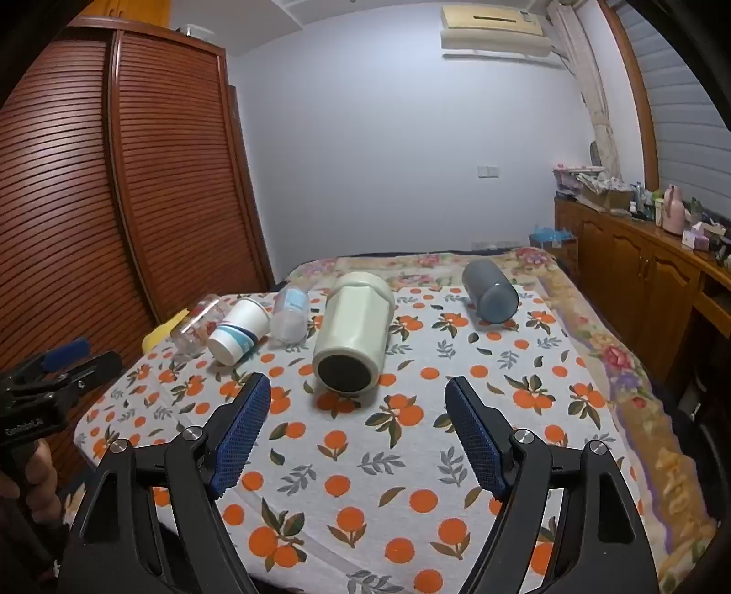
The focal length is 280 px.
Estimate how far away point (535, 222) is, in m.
1.904
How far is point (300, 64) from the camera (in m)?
1.674
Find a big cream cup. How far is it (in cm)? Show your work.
Location: (354, 331)
Edge pixels: (320, 327), (387, 341)
Size in the image = sqrt((387 - 320)**2 + (341 - 327)**2) = 68 px
Actual size ~ 7.1 cm
Depth = focal length * actual size / size in the image = 280 * 7.1 / 68 = 29.2 cm
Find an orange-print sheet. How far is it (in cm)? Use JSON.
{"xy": [366, 457], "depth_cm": 21.5}
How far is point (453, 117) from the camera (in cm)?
169.5
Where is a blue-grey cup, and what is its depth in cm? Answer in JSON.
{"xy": [490, 293], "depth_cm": 34.2}
